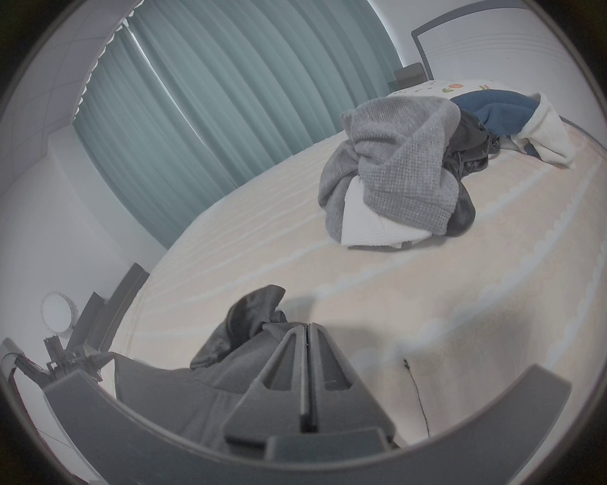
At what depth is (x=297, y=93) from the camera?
92.7 cm

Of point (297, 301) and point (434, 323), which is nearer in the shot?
point (434, 323)

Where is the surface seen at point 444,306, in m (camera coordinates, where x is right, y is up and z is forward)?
(0.114, -0.051, 0.102)

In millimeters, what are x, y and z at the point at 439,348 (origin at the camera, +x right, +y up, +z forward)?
(99, -77, 84)

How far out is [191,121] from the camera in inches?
38.60

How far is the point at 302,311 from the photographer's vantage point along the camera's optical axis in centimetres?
16.8

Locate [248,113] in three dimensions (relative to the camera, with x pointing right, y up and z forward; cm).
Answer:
(-41.1, 97.5, 100.6)

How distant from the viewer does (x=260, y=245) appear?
31.7 centimetres

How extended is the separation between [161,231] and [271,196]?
7.007 ft

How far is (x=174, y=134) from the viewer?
101.8 cm

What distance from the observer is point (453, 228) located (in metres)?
0.128

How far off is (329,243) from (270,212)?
0.246m

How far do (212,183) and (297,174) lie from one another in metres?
1.194

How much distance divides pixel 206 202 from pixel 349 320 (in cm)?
176.7

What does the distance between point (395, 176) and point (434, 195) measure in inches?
1.38

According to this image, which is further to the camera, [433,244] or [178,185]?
[178,185]

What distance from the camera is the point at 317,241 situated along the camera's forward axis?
0.782 feet

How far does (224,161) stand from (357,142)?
1418 mm

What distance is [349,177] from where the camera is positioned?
0.742ft

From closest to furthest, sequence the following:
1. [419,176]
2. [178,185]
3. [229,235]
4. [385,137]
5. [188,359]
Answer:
1. [419,176]
2. [385,137]
3. [188,359]
4. [229,235]
5. [178,185]

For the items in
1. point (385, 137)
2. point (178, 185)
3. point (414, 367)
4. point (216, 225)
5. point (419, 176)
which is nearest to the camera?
point (414, 367)

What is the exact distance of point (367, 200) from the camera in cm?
15.0

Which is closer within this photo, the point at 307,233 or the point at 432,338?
the point at 432,338
